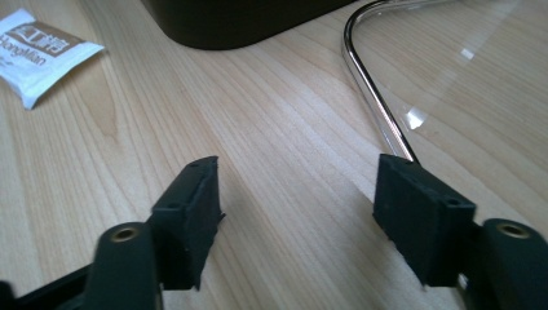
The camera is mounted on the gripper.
**Question:** Between point (445, 63) and point (274, 266), which is nearer the lens?
**Answer:** point (274, 266)

**Question:** Give an estimate of the distance between point (274, 266) and the sachet seen at (39, 48). Measure in metres.
**Answer:** 0.167m

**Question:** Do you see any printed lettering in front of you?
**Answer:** Yes, there is lettering printed on the small packet.

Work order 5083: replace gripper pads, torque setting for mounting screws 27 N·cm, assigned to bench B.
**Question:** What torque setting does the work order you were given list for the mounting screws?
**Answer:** The work order lists a torque setting of 27 N·cm.

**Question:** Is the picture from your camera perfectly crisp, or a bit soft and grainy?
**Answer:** The picture is a bit soft and grainy.

**Question:** Determine whether point (327, 140) is positioned farther from the camera than point (71, 54). Reply YES or NO.
**Answer:** NO

**Question:** The sachet seen at (39, 48) — depth in metres?
**Answer:** 0.150m

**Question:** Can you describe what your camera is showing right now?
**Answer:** My dark gripper fingers are open above a light wood-grain surface, with a small white and brown packet at the upper left, a dark rounded object at the top and a bent shiny metal rod on the right.

